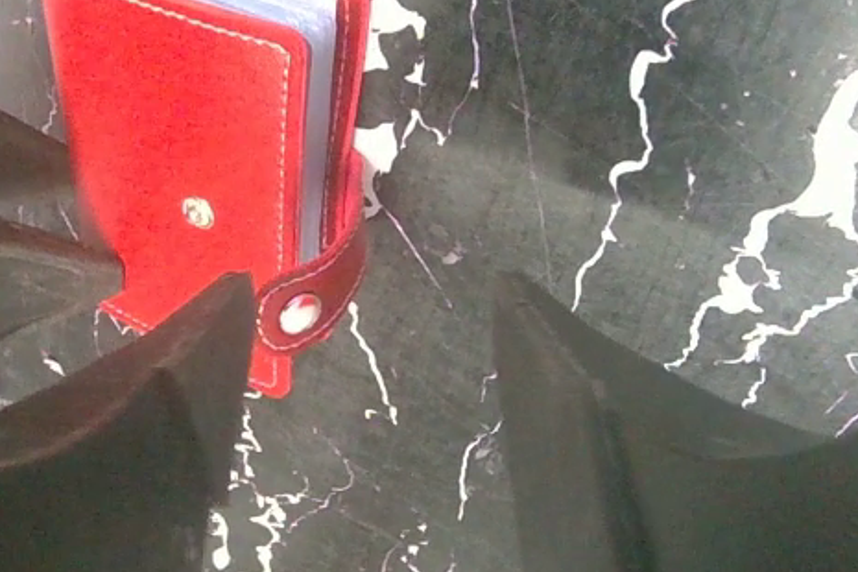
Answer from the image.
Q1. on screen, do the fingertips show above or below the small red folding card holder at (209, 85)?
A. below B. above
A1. A

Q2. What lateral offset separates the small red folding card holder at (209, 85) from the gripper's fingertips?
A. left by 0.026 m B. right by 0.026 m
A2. A

